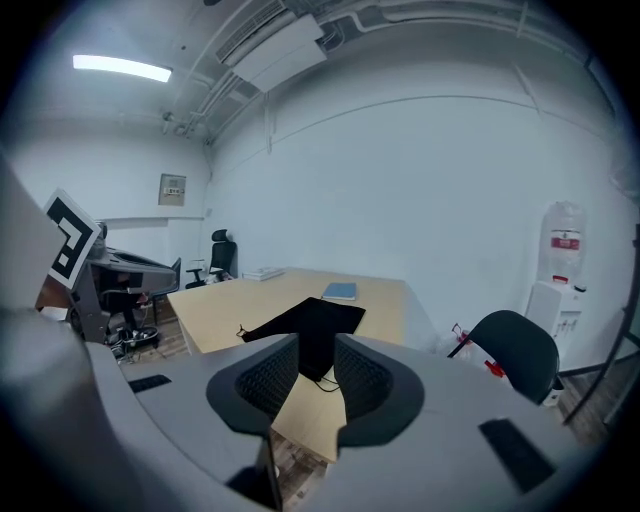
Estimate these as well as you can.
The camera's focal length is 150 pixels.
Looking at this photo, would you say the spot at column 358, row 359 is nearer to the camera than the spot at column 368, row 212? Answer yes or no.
Yes.

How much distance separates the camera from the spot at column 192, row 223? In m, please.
The camera is 2.45 m from the spot at column 192, row 223.

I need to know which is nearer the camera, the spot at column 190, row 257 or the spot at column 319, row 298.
The spot at column 319, row 298 is nearer the lens.

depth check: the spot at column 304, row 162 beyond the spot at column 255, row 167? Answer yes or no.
No.

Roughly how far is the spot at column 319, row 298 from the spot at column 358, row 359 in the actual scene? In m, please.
It's about 0.60 m.

